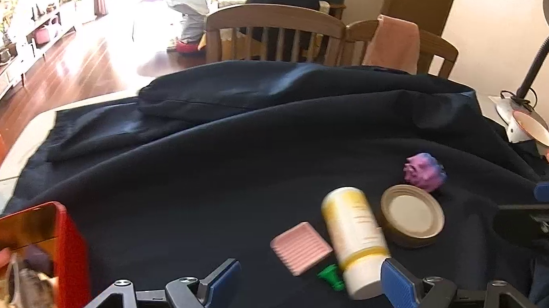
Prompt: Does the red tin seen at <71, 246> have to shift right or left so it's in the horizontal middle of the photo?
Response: right

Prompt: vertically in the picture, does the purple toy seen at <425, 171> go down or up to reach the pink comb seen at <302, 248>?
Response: down

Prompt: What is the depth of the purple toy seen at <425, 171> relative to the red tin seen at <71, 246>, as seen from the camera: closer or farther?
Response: farther

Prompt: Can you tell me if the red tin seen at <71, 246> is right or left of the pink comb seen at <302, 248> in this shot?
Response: left

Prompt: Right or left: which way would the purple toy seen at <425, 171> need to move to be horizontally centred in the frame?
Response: left

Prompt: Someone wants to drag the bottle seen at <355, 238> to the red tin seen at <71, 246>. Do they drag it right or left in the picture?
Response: left

